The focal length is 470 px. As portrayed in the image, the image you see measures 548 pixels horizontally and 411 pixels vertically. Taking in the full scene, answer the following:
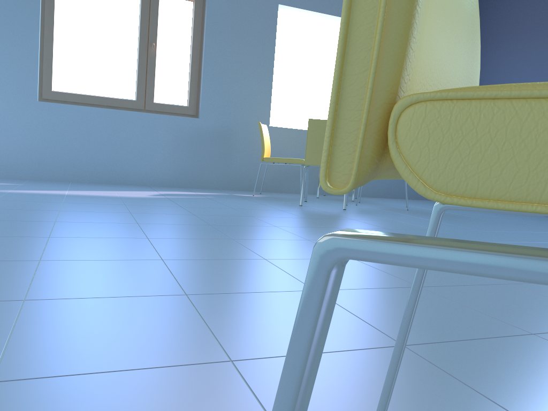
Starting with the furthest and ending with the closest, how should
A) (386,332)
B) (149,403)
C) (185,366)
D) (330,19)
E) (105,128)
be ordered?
(330,19), (105,128), (386,332), (185,366), (149,403)

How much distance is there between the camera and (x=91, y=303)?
3.43 feet

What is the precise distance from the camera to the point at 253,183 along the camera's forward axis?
5.09 m

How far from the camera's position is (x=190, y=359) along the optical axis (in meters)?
0.80

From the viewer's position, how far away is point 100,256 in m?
1.50

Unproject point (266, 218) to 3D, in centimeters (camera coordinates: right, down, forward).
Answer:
(-5, 8, 281)

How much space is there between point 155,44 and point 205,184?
1.45 metres

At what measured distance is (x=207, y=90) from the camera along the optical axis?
15.7ft

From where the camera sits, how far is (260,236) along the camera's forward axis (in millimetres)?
2141

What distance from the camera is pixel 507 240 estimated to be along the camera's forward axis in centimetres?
266

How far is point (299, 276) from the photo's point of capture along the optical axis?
1433 mm

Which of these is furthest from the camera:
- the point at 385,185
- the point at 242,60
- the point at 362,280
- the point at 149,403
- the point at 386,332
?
the point at 385,185

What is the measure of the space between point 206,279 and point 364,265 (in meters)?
0.62

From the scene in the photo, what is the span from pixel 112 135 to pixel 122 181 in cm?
45

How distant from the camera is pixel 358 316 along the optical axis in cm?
110

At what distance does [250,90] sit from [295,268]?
3.71 metres

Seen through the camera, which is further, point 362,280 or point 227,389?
point 362,280

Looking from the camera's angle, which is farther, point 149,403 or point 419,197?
point 419,197

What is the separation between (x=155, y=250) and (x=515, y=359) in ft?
3.82

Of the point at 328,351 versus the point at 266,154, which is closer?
the point at 328,351

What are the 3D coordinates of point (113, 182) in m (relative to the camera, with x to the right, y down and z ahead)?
(-1.55, -0.22, 4.56)

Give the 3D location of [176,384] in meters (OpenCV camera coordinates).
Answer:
(-0.14, 0.27, 0.71)

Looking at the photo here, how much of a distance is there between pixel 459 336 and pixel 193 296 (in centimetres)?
61
